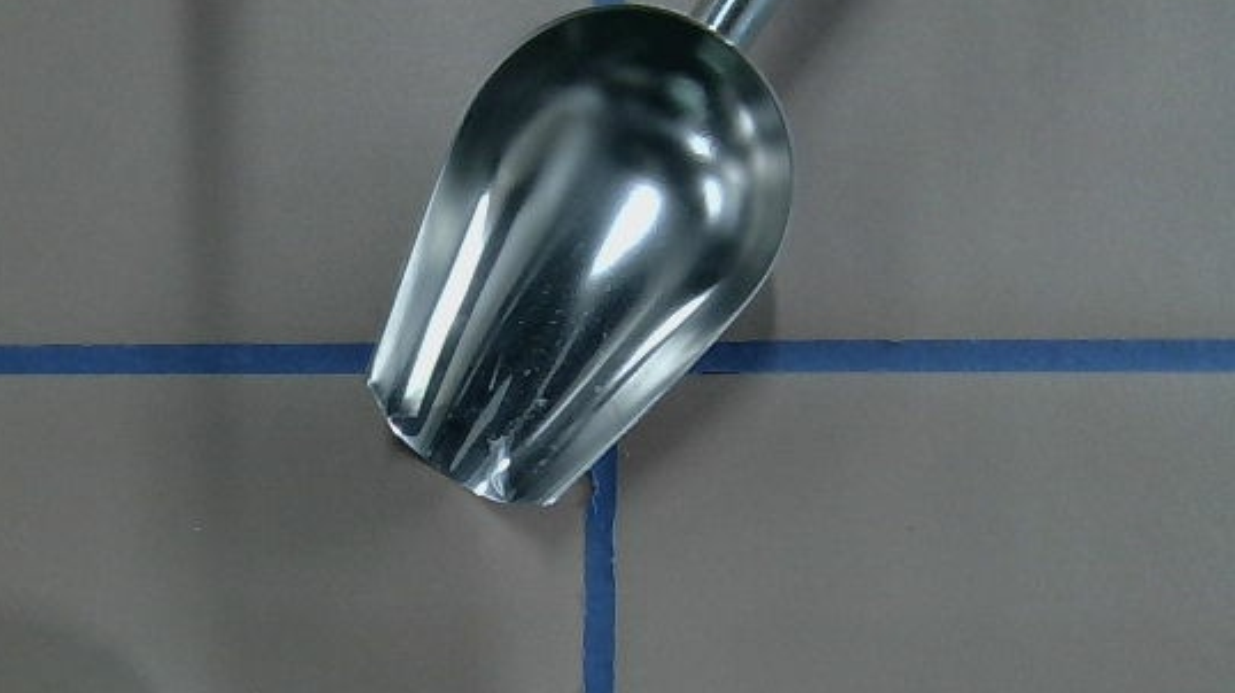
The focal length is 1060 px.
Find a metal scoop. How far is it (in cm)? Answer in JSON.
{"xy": [581, 255], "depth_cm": 31.3}
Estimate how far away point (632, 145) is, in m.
0.307
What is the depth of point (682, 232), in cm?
30.8
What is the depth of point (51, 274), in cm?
35.4
